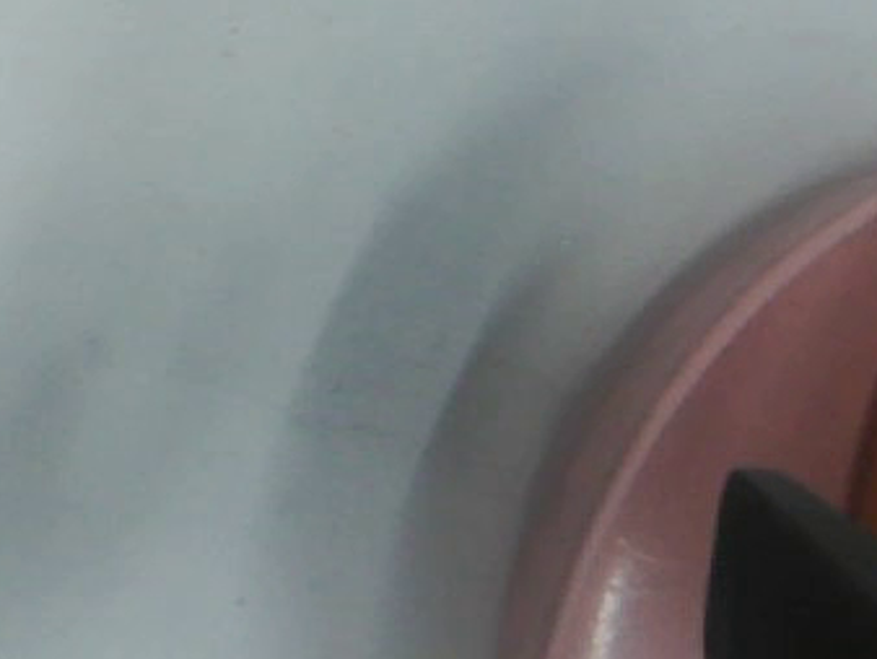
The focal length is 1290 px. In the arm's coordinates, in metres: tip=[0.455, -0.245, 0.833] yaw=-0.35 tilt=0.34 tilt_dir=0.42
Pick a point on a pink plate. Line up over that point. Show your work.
Pink plate: pixel (751, 367)
Going straight down, the gripper lands at: (190, 356)
Gap right in the image ≈ 0.093 m
Gap up in the image ≈ -0.006 m
Image right, in the arm's axes = (cos(yaw), sin(yaw)) = (cos(-0.35), sin(-0.35)) = (0.939, -0.343)
Image up, in the arm's axes = (-sin(yaw), cos(yaw)) = (0.343, 0.939)
Move = gap right × image right + gap up × image up = 0.093 × (0.939, -0.343) + (-0.006) × (0.343, 0.939) = (0.085, -0.038) m
New position = tip + move = (0.455, -0.245) + (0.085, -0.038) = (0.540, -0.283) m
Distance to move = √(0.085² + (-0.038)²) = 0.093 m
Lined up already (within 0.02 m)? 0.093 ≥ 0.02, so no
